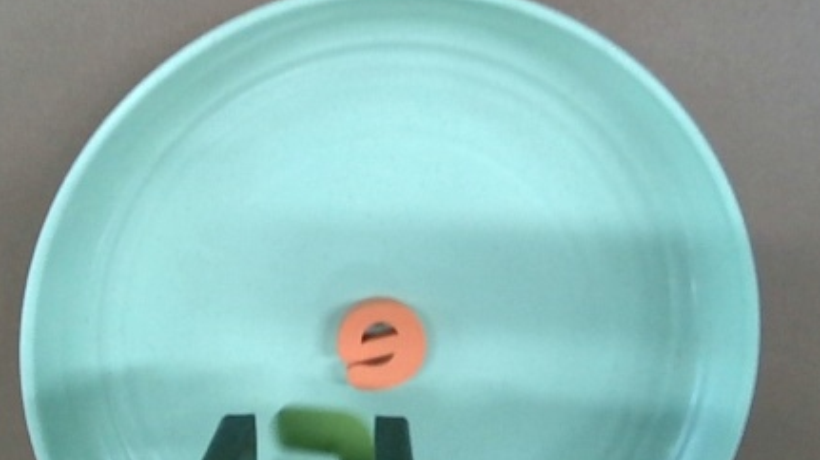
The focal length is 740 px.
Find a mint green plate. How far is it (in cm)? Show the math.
Location: (444, 149)
Endpoints: (38, 244), (756, 289)
Apparent size = √((756 − 38)² + (289 − 244)²) = 719 px
Physical size ≈ 19.0 cm
Distance from the camera = focal length × physical size ÷ apparent size = 740 × 19.0 ÷ 719 = 19.6 cm
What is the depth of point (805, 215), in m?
0.229
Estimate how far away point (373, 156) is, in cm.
20.8
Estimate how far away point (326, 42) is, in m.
0.195
